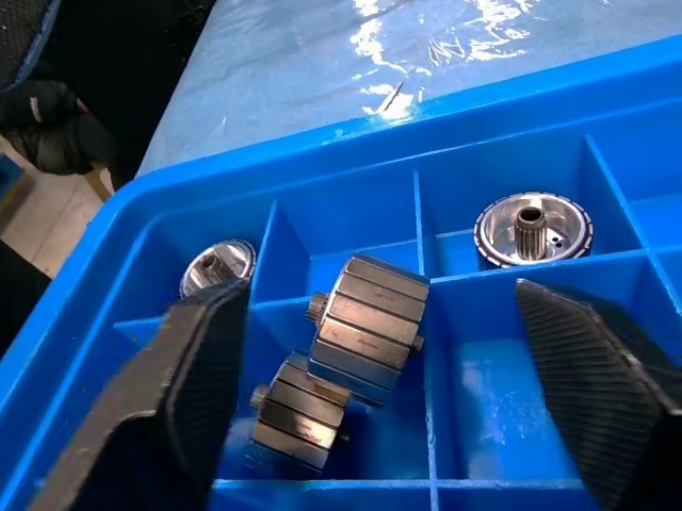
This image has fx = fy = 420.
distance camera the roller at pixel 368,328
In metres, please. 0.107 m
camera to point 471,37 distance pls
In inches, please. 10.1 in
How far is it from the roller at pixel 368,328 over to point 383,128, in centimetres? 6.7 cm
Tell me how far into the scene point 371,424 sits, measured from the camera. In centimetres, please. 13.6 cm
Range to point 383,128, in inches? 5.3 in
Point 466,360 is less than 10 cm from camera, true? No
